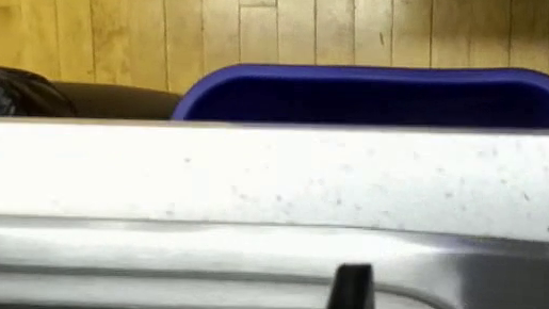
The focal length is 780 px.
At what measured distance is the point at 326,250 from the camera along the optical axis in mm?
322

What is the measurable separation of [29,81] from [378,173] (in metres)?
0.651

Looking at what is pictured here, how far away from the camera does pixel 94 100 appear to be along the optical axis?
3.427ft

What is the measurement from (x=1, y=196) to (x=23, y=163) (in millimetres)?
19

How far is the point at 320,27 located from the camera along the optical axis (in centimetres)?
120.3

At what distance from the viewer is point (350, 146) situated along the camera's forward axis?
316mm

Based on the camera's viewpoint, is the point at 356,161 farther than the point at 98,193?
No

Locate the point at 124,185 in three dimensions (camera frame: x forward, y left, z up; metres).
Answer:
(0.349, 0.061, -0.014)

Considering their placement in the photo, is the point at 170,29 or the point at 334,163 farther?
the point at 170,29

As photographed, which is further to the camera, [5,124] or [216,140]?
[5,124]

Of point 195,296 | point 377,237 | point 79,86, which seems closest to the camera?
point 377,237

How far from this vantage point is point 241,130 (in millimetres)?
330

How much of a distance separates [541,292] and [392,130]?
0.089 m

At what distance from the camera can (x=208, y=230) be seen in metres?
0.337

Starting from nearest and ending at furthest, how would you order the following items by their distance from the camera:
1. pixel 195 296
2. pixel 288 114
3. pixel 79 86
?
pixel 195 296 < pixel 288 114 < pixel 79 86

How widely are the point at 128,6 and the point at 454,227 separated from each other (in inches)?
41.67

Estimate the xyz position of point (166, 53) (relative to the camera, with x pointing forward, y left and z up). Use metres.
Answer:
(1.282, 0.160, 0.155)

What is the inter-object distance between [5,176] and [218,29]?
91.1 cm

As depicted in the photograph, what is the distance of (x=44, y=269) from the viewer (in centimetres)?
36.4

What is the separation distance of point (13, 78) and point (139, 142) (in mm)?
562

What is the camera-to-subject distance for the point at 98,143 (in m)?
0.350

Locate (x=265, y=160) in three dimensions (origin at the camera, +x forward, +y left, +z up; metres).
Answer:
(0.328, 0.003, -0.003)

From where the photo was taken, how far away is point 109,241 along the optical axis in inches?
13.79
